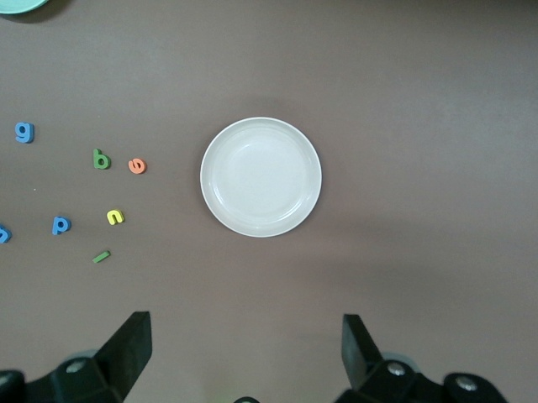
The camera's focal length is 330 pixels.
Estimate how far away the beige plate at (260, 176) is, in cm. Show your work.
Physical span ≈ 20.0 cm
Edges: (218, 220), (303, 134)
Span in the image = √((303 - 218)² + (220 - 134)²) = 121 px
Depth = focal length × physical span / span in the image = 330 × 20.0 / 121 = 54.5 cm
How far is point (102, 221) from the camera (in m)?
0.572
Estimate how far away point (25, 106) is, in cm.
53.1
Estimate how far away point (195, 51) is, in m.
0.515
